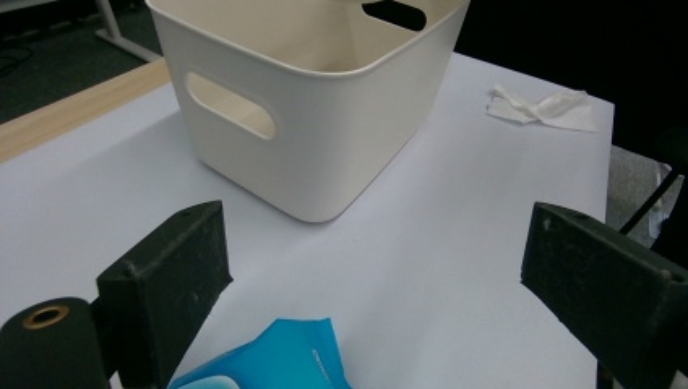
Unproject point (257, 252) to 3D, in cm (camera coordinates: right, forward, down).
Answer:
(-7.0, 28.3, 4.6)

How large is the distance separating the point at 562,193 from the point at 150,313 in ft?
1.317

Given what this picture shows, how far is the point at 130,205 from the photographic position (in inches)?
11.88

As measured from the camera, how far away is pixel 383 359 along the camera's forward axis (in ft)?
0.772

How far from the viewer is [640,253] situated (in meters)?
0.068

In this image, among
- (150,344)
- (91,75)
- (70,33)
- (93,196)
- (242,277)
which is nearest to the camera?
(150,344)

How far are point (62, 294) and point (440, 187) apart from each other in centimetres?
32.3

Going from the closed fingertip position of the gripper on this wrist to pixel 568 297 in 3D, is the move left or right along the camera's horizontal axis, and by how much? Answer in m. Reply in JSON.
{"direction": "right", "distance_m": 0.043}

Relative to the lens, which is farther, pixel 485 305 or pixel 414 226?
pixel 414 226

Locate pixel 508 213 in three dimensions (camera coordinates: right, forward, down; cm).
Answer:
(15.9, 33.9, 1.8)

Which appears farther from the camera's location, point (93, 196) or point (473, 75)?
point (473, 75)

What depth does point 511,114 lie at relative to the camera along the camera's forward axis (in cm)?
45.8

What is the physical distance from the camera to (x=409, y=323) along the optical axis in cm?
25.4

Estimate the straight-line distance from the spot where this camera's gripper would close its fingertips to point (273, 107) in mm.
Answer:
135

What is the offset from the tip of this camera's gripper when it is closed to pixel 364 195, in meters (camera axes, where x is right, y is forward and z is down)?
(0.010, 0.224, -0.007)

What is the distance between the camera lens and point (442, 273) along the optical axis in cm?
28.6

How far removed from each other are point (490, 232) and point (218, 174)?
0.261 metres

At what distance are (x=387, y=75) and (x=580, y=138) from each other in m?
0.340

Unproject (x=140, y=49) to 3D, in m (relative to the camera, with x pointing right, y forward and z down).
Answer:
(-1.095, 1.879, -0.781)

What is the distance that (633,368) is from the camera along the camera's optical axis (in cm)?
6.7

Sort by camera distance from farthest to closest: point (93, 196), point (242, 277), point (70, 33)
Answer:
point (70, 33)
point (93, 196)
point (242, 277)

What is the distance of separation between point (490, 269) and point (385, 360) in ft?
0.397

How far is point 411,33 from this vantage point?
1.336 feet

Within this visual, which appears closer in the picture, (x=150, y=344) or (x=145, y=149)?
(x=150, y=344)

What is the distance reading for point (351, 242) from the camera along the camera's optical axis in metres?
0.298

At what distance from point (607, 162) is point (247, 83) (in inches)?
16.37

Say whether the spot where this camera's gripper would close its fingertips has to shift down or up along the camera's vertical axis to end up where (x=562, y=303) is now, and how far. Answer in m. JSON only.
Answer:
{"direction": "down", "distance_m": 0.019}
